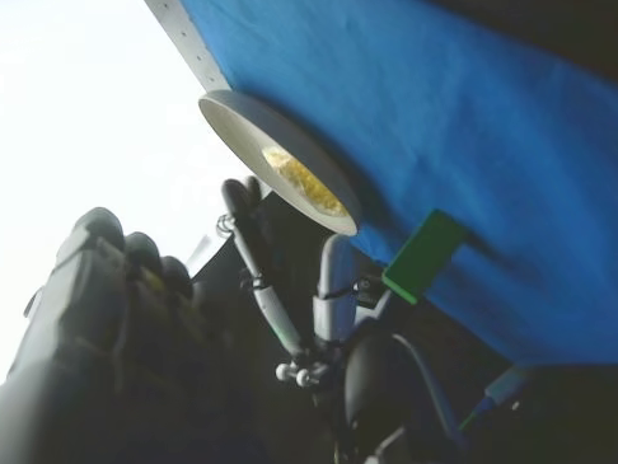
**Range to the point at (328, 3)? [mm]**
It's 172 mm away.

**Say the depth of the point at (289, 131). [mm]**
315 mm or so.

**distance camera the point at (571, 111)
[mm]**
I'd say 138 mm.

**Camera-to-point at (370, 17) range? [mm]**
I'd say 164 mm.

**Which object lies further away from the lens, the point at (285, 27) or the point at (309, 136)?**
The farther one is the point at (309, 136).

